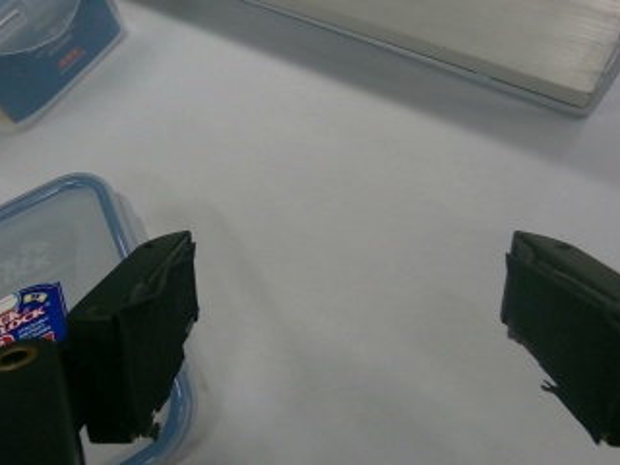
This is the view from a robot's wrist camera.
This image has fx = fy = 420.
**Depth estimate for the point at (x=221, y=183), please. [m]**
Roughly 0.23 m.

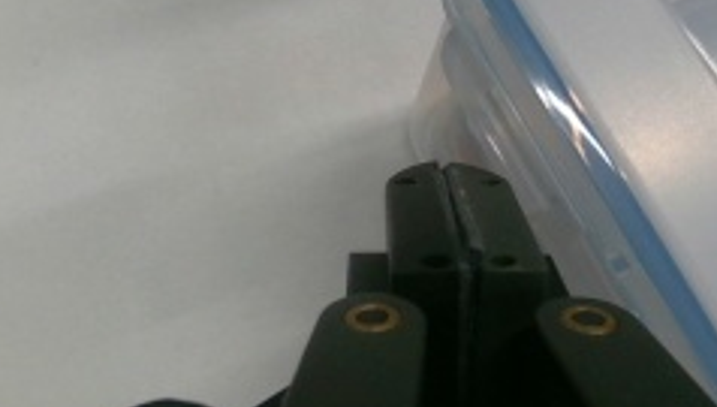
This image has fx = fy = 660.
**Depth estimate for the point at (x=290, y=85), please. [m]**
Roughly 0.16 m.

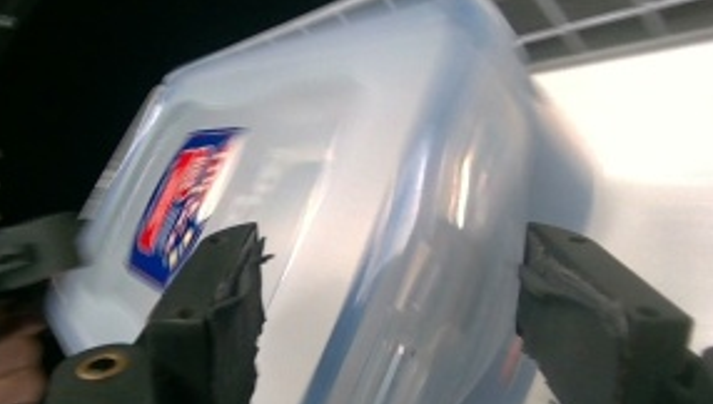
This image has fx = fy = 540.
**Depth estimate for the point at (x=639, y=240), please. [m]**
Roughly 0.33 m.

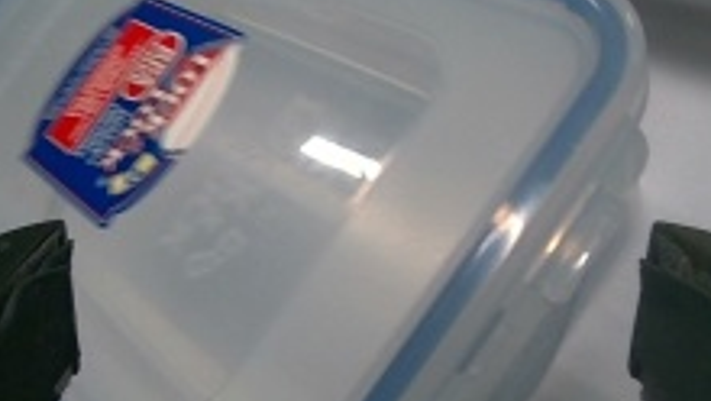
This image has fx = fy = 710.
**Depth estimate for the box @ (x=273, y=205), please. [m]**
Roughly 0.13 m.

